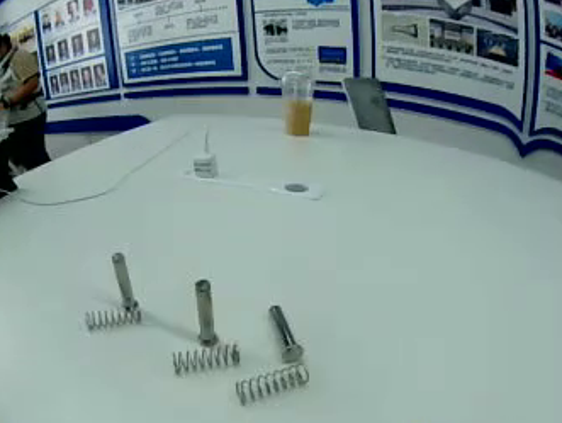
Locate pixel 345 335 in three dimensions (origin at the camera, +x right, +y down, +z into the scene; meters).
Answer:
(0.058, 0.102, 0.288)

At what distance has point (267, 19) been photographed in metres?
2.130

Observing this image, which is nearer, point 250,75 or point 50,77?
point 250,75

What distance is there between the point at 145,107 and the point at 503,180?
2759mm

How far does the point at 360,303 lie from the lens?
328 millimetres

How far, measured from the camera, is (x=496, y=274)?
0.385m

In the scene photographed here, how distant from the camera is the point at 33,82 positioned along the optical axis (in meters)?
1.898

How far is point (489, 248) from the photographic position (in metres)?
0.443

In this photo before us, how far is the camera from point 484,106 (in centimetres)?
184.2

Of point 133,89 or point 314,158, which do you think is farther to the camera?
point 133,89

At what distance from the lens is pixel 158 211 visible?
0.506 metres

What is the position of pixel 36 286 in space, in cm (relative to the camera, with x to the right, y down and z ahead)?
(-27.1, 7.7, 32.5)

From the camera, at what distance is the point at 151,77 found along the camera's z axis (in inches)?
104.26

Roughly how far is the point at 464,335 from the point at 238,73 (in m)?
2.402

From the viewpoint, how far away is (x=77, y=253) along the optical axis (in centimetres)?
39.2

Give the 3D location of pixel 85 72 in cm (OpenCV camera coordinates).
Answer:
(-175.2, -141.0, 286.0)

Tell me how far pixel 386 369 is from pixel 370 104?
3.915 ft

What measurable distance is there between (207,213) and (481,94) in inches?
79.14

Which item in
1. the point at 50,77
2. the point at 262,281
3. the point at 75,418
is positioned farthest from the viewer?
the point at 50,77

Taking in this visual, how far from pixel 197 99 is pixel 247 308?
254.6 cm

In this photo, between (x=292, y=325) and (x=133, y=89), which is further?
(x=133, y=89)

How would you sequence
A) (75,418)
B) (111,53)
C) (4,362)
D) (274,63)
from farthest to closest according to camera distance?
(111,53), (274,63), (4,362), (75,418)

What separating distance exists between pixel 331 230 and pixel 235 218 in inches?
5.18
